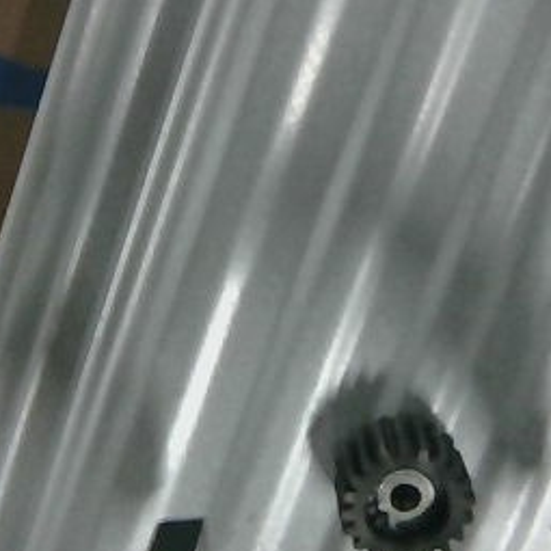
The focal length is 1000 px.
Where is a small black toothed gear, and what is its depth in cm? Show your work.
Location: (405, 495)
Opposite edges: (337, 506), (467, 474)
Span in pixels = √((467 − 337)² + (506 − 474)²) = 134 px
Real span ≈ 2.1 cm
Distance from the camera = focal length × real span ÷ span in pixels = 1000 × 2.1 ÷ 134 = 15.7 cm
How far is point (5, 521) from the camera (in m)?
0.166
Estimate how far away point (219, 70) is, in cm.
15.3
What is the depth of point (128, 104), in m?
0.153
